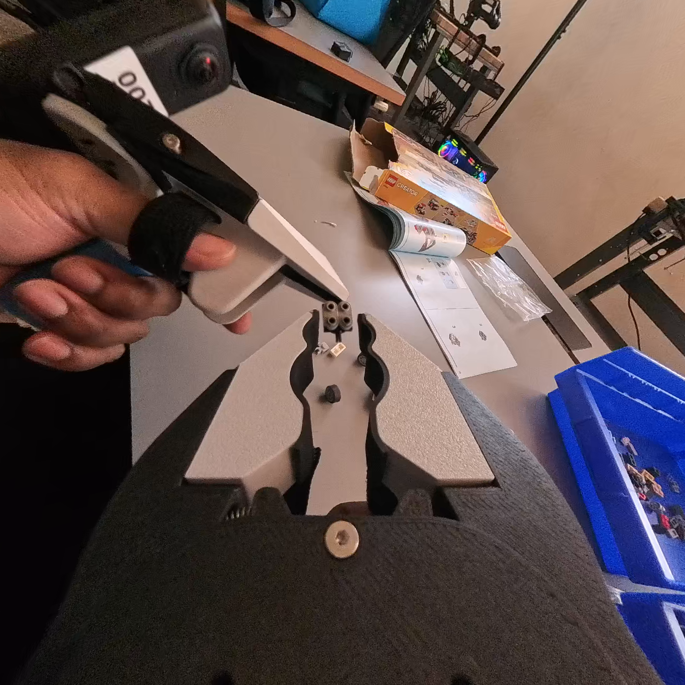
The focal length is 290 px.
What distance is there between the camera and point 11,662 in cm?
11.3

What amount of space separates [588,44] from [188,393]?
3.485 m

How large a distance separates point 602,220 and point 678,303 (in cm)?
80.9

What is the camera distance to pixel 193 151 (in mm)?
117

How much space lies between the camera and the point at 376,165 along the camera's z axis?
522 millimetres

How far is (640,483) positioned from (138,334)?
538 millimetres

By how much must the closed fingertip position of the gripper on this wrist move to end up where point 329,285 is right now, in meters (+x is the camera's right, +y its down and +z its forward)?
(-0.006, -0.016, 0.000)

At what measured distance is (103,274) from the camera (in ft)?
0.422

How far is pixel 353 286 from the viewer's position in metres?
0.326

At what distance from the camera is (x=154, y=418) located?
17.7 centimetres

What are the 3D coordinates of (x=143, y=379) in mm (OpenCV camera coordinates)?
(-129, 24, 186)

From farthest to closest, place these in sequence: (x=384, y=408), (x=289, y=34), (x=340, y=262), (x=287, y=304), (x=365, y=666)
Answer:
(x=289, y=34), (x=340, y=262), (x=287, y=304), (x=384, y=408), (x=365, y=666)

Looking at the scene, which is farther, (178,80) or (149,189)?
(178,80)

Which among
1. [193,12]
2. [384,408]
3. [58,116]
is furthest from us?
[193,12]

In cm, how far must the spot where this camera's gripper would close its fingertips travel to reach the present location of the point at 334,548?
11.4

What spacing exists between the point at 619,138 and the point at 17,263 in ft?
10.269

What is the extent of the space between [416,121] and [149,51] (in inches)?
116.32

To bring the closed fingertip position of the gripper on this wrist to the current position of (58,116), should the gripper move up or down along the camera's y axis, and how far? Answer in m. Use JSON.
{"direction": "up", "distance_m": 0.079}

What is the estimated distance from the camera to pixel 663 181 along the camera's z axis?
1.856 meters

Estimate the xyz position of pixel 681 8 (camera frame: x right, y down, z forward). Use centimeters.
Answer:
(204.6, -202.0, 173.6)

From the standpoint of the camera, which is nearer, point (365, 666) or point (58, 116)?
point (365, 666)

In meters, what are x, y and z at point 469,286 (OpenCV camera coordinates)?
(0.197, -0.086, 0.444)

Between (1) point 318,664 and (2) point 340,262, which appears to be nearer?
(1) point 318,664

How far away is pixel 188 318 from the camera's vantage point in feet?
0.725

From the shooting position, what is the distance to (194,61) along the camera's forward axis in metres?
0.159

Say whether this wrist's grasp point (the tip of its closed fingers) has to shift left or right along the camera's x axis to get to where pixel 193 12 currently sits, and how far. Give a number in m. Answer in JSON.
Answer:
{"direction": "left", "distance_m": 0.075}

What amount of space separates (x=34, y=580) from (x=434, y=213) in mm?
562
